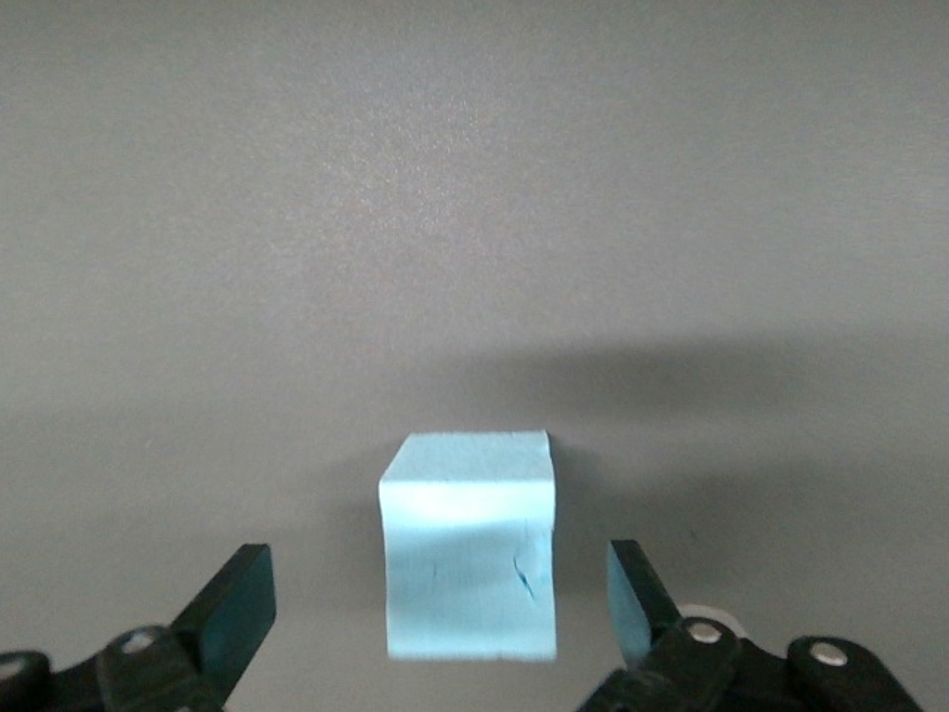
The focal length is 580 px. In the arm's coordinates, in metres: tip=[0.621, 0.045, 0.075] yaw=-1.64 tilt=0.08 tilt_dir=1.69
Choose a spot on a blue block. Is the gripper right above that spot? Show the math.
Blue block: at (466, 497)
Where the gripper would land: (449, 556)
Offset right in the image: about 0.006 m
Offset up in the image: about 0.018 m
Image right, in the arm's axes = (cos(yaw), sin(yaw)) = (cos(-1.64), sin(-1.64)) = (-0.069, -0.998)
Image up, in the arm's axes = (-sin(yaw), cos(yaw)) = (0.998, -0.069)
Move = offset right * image right + offset up * image up = 0.006 * (-0.069, -0.998) + 0.018 * (0.998, -0.069) = (0.018, -0.007) m
New position = tip + move = (0.621, 0.045) + (0.018, -0.007) = (0.639, 0.038) m
Length of the move = sqrt(0.018^2 + (-0.007)^2) = 0.019 m
Lined up (within 0.02 m)? 0.019 < 0.02, so yes
